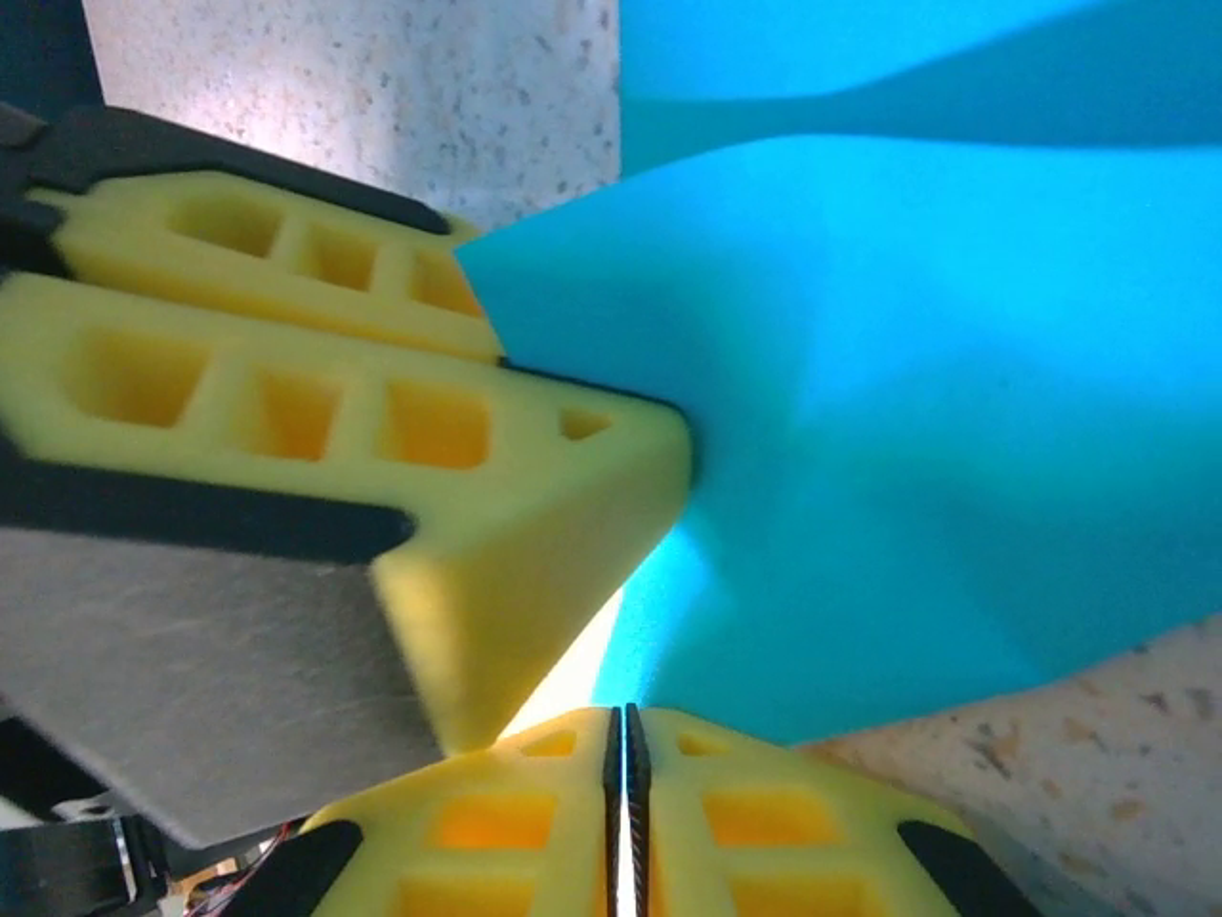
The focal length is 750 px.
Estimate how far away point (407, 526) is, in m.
0.054
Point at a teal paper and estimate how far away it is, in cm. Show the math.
Position in the image: (936, 354)
Endpoints: (825, 139), (953, 703)
Size in pixels = √((953 - 825)² + (703 - 139)²) = 578 px
Physical size ≈ 4.8 cm
Distance = focal length · physical size / size in pixels = 750 · 4.8 / 578 = 6.2 cm
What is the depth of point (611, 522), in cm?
7.2
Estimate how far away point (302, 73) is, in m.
0.166
